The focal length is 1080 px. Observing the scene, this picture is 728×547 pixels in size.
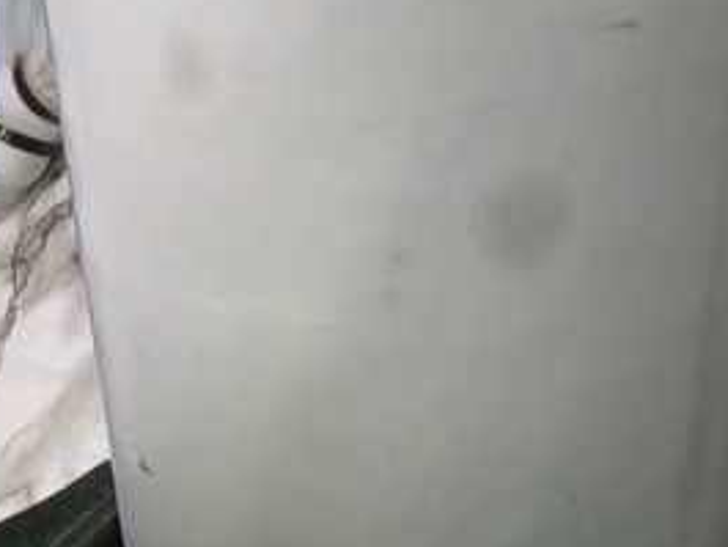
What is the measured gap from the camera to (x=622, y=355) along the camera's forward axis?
0.247 feet

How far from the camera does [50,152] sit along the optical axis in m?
0.419

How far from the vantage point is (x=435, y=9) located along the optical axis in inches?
2.52

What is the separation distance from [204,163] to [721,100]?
0.035m

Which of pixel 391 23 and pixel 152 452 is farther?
pixel 152 452

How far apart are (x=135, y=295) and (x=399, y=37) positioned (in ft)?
0.097

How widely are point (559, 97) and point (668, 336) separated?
2.1cm

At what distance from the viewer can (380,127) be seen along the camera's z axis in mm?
67

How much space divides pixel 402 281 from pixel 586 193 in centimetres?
1.3

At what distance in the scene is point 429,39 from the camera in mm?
65

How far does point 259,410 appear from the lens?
0.077 metres

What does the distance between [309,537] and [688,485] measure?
0.031 metres

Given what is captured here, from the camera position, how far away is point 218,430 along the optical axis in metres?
0.080

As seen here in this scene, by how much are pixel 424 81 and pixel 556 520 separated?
3.4 centimetres

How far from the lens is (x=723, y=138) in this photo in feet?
0.238

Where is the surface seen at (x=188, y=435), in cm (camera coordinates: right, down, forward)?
(-1.3, 1.2, 8.2)

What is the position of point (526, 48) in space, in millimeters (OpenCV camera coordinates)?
(10, -14, 65)

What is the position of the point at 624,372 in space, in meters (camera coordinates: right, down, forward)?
(0.019, 0.007, 0.076)

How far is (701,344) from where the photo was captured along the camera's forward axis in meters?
0.079

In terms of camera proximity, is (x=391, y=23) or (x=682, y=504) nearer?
(x=391, y=23)
